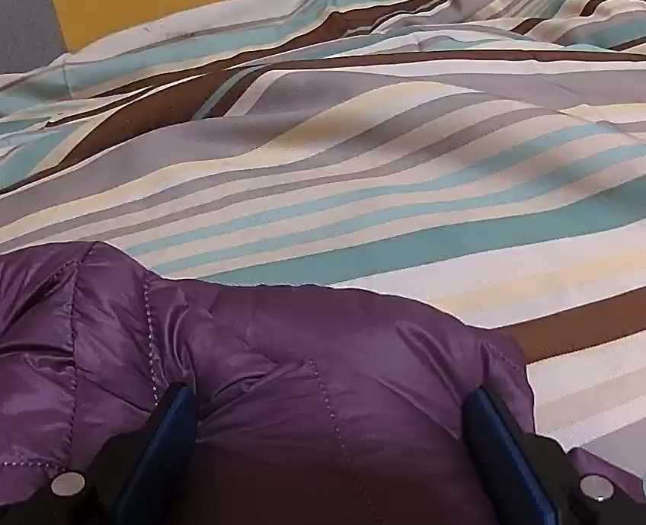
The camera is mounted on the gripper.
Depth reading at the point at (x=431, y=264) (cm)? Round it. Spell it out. Seventeen centimetres.
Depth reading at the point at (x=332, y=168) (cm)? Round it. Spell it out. Twenty-two centimetres.
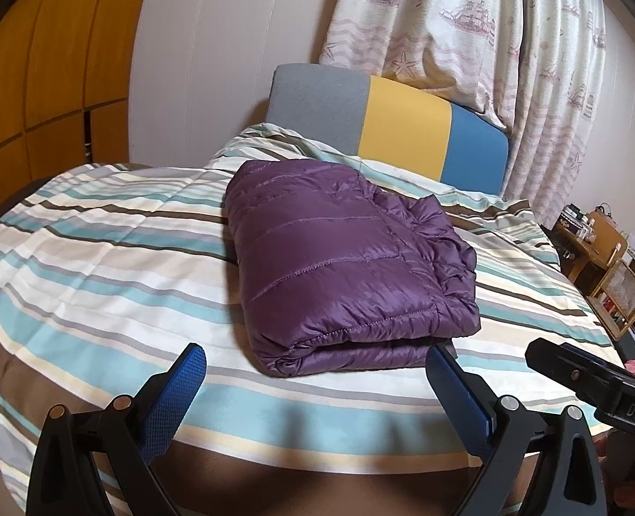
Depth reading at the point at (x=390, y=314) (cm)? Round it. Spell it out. Nineteen centimetres.
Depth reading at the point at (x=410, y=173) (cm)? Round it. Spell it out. One hundred three centimetres.
